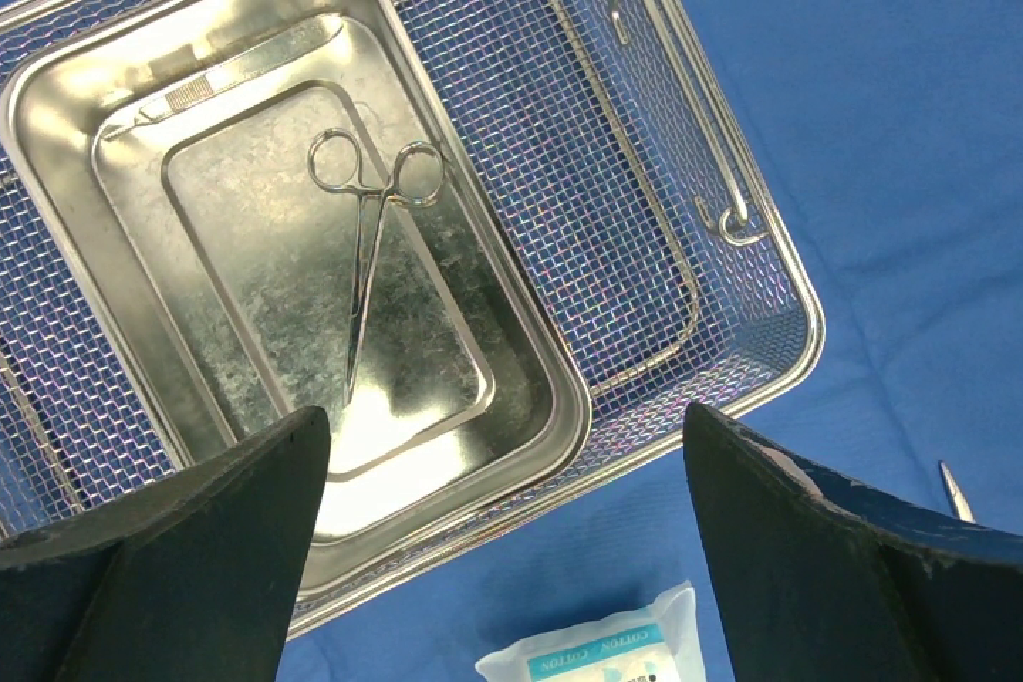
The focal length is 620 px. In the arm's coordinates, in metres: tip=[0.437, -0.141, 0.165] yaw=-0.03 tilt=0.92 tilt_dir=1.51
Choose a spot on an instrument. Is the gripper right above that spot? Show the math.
Instrument: at (387, 195)
Going straight down, the gripper lands at: (491, 393)
Error right in the image ≈ -0.049 m
Error up in the image ≈ 0.093 m
Image right, in the arm's axes = (cos(yaw), sin(yaw)) = (cos(-0.03), sin(-0.03)) = (1.000, -0.030)
Image up, in the arm's axes = (-sin(yaw), cos(yaw)) = (0.030, 1.000)
Move = error right * image right + error up * image up = -0.049 * (1.000, -0.030) + 0.093 * (0.030, 1.000) = (-0.046, 0.094) m
Target = tip + move = (0.437, -0.141) + (-0.046, 0.094) = (0.391, -0.047) m
Length of the move = sqrt((-0.046)^2 + 0.094^2) = 0.105 m
Lined up (within 0.02 m)? 0.105 >= 0.02, so no
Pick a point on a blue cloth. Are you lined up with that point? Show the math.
Blue cloth: at (917, 107)
Going straight down, the gripper lands at: (491, 393)
Error right in the image ≈ 0.217 m
Error up in the image ≈ 0.145 m
Image right, in the arm's axes = (cos(yaw), sin(yaw)) = (cos(-0.03), sin(-0.03)) = (1.000, -0.030)
Image up, in the arm's axes = (-sin(yaw), cos(yaw)) = (0.030, 1.000)
Move = error right * image right + error up * image up = 0.217 * (1.000, -0.030) + 0.145 * (0.030, 1.000) = (0.221, 0.138) m
Target = tip + move = (0.437, -0.141) + (0.221, 0.138) = (0.658, -0.003) m
Length of the move = sqrt(0.221^2 + 0.138^2) = 0.261 m
Lined up (within 0.02 m)? 0.261 >= 0.02, so no
